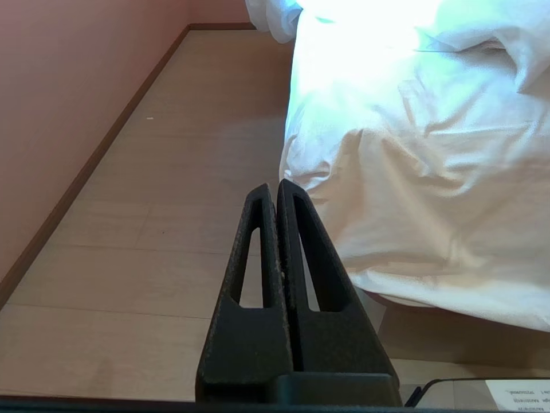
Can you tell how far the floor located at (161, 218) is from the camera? 42.5in
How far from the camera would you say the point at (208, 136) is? 56.0in
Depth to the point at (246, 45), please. 85.7in
